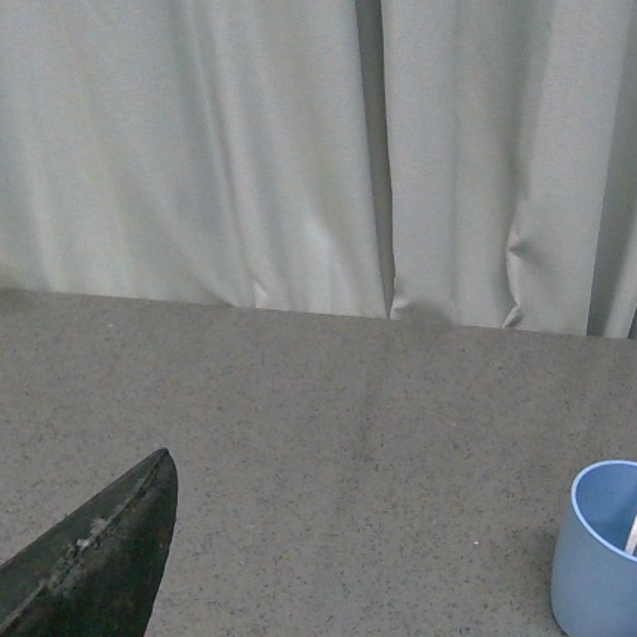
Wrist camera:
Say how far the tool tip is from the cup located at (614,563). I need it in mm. About 254 mm
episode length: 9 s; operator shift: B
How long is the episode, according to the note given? 9 seconds
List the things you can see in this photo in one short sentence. I can see a pale curtain, a speckled grey surface, a blue cup with a thin pale item in it, and a dark gripper finger.
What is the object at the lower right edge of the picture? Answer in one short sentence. It is a blue cup with something thin and pale inside it.
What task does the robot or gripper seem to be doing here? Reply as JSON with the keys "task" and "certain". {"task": "possibly reaching toward or moving away from a cup on a speckled surface", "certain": false}
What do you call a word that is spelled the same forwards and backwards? A palindrome
